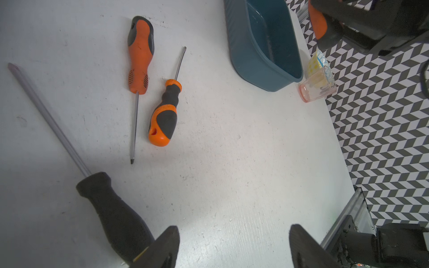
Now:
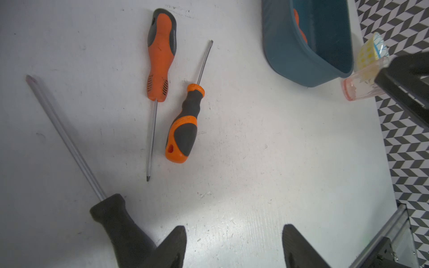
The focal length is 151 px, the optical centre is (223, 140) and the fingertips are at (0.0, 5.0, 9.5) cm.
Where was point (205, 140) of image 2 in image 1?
[185, 130]
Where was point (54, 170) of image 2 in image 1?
[36, 151]
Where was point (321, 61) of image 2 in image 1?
[277, 69]
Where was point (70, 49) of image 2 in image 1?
[52, 44]
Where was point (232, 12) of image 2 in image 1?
[201, 26]
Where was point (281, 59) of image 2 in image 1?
[246, 67]
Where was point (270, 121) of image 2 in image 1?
[241, 116]
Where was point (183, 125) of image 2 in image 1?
[164, 111]
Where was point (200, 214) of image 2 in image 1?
[183, 194]
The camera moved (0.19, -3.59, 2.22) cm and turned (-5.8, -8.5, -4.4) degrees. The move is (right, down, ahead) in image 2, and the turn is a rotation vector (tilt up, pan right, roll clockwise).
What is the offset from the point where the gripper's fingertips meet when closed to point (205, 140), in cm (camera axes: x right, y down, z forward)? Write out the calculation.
In image 1: (185, 130)
Lens distortion: small
Without the rotation = (185, 130) rotated by (5.8, 8.5, 4.4) degrees = (209, 113)
Shift in y = 113 - 140 = -27 px
Pixels from centre = 113 - 140 = -27 px
Depth = (focal length × move down - pixels from centre × move ahead) / shift = (151 × (-3.59) - (-27) × 2.22) / (-27) = (-542.09 - (-59.94)) / (-27) = -482.15 / (-27) = 17.9 cm
Right of the camera = (x - centre x) × depth / focal length = (205 - 223) × 17.9 / 151 = -2.1 cm
Down from the camera = (y - centre y) × depth / focal length = (140 - 140) × 17.9 / 151 = 0.0 cm
Offset = (right, down, depth) - fingertips = (-2.1, 0.0, 17.9) - (0.0, 5.0, 9.5) = (-2.1, -5.0, 8.4) cm
Would closing now pinch that exact spot? no
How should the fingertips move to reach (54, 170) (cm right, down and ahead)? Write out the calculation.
In image 1: (36, 151)
Lens distortion: small
Without the rotation = (36, 151) rotated by (5.8, 8.5, 4.4) degrees = (84, 124)
Shift in y = 124 - 170 = -46 px
Pixels from centre = 124 - 140 = -16 px
Depth = (focal length × move down - pixels from centre × move ahead) / shift = (151 × (-3.59) - (-16) × 2.22) / (-46) = (-542.09 - (-35.52)) / (-46) = -506.57 / (-46) = 11.0 cm
Right of the camera ≈ -12.4 cm
Down from the camera ≈ 2.0 cm
Offset = (right, down, depth) - fingertips = (-12.4, 2.0, 11.0) - (0.0, 5.0, 9.5) = (-12.4, -3.0, 1.5) cm
Would closing now pinch that exact spot? no
